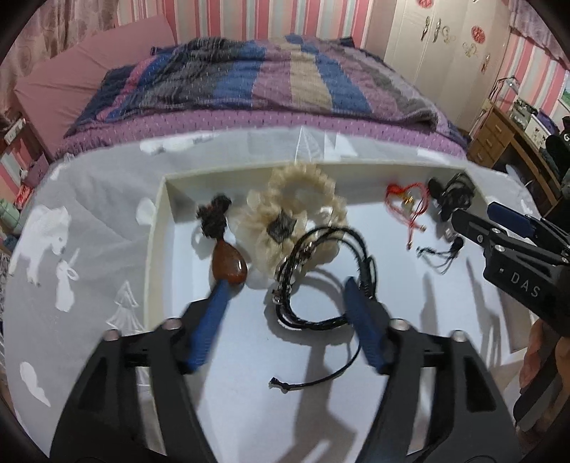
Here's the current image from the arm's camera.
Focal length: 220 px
The point at <147, 194> is it farther from camera than the point at <441, 108>? no
What's the camera's distance to the point at <364, 47> (centimetres)? 174.7 cm
Estimate how far from the lens the point at <115, 221> is. In centimetres, please. 16.1 cm
Which has the larger distance to the camera, the point at <270, 118> or the point at <224, 207>? the point at <270, 118>
